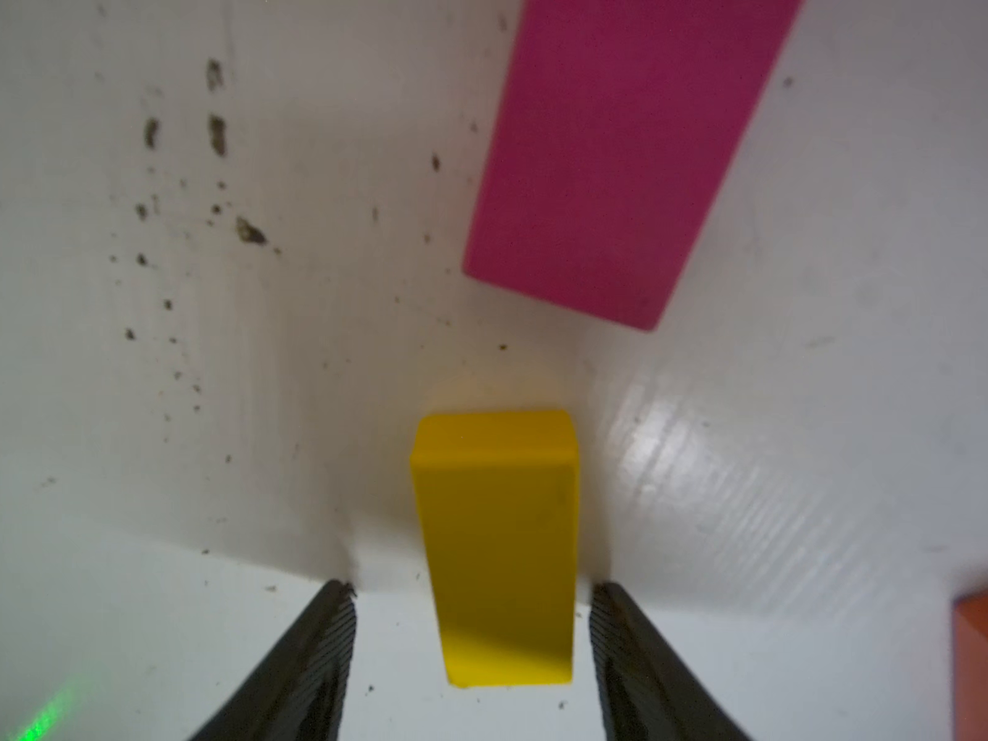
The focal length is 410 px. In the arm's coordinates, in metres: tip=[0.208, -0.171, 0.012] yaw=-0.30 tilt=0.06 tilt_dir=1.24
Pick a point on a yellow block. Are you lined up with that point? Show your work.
Yellow block: at (497, 545)
Where the gripper would land: (475, 602)
Offset right in the image ≈ 0.004 m
Offset up in the image ≈ 0.027 m
Image right, in the arm's axes = (cos(yaw), sin(yaw)) = (cos(-0.30), sin(-0.30)) = (0.955, -0.296)
Image up, in the arm's axes = (-sin(yaw), cos(yaw)) = (0.296, 0.955)
Move = offset right × image right + offset up × image up = 0.004 × (0.955, -0.296) + 0.027 × (0.296, 0.955) = (0.012, 0.025) m
Target = tip + move = (0.208, -0.171) + (0.012, 0.025) = (0.220, -0.146) m
Distance to move = √(0.012² + 0.025²) = 0.028 m
Lined up (within 0.02 m)? 0.028 ≥ 0.02, so no
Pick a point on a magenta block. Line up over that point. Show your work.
Magenta block: at (614, 161)
Where the gripper would land: (475, 602)
Offset right in the image ≈ 0.017 m
Offset up in the image ≈ 0.086 m
Image right, in the arm's axes = (cos(yaw), sin(yaw)) = (cos(-0.30), sin(-0.30)) = (0.955, -0.296)
Image up, in the arm's axes = (-sin(yaw), cos(yaw)) = (0.296, 0.955)
Move = offset right × image right + offset up × image up = 0.017 × (0.955, -0.296) + 0.086 × (0.296, 0.955) = (0.042, 0.077) m
Target = tip + move = (0.208, -0.171) + (0.042, 0.077) = (0.250, -0.094) m
Distance to move = √(0.042² + 0.077²) = 0.088 m
Lined up before moving (within 0.02 m)? 0.088 ≥ 0.02, so no
